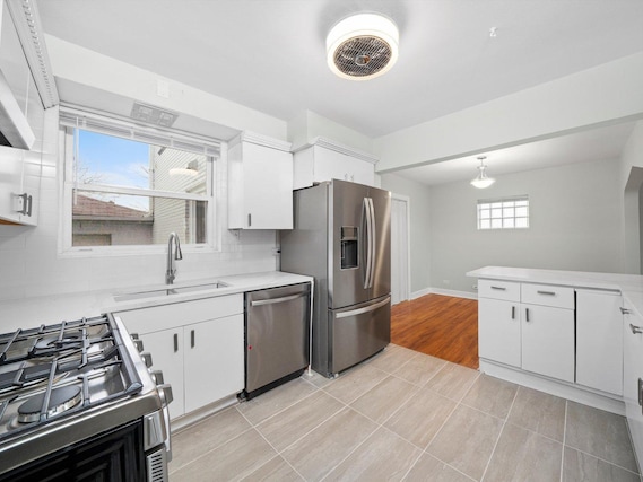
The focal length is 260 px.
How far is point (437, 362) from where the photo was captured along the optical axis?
2.62 metres

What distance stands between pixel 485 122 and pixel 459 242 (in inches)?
144

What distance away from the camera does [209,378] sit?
6.27 feet

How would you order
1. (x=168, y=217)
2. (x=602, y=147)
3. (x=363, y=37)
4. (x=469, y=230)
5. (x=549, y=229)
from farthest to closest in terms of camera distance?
(x=469, y=230)
(x=549, y=229)
(x=602, y=147)
(x=168, y=217)
(x=363, y=37)

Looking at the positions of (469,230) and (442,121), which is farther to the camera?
(469,230)

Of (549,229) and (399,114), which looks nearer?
(399,114)

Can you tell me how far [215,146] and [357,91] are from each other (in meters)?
1.46

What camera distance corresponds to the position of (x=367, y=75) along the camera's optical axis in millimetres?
1735

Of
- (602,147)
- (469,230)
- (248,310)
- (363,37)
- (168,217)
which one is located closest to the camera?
(363,37)

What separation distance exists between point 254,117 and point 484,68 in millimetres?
2009

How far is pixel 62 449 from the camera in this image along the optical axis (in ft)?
1.80

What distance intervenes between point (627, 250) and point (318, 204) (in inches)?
172

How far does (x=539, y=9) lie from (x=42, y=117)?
3.08 metres

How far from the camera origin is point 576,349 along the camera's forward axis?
1897 mm

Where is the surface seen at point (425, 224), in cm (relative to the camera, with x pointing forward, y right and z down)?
(581, 236, -38)

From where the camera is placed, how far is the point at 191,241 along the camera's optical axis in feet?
8.52

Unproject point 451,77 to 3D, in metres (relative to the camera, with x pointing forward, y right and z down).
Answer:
(2.04, 1.04, -1.30)

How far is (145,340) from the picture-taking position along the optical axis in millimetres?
1654

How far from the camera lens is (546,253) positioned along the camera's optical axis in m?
4.54

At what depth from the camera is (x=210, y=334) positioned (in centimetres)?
192

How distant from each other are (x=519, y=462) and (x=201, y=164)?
10.8ft

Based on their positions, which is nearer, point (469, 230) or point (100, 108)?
point (100, 108)

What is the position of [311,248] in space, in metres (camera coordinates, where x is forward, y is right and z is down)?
(2.52, -0.09, 0.07)
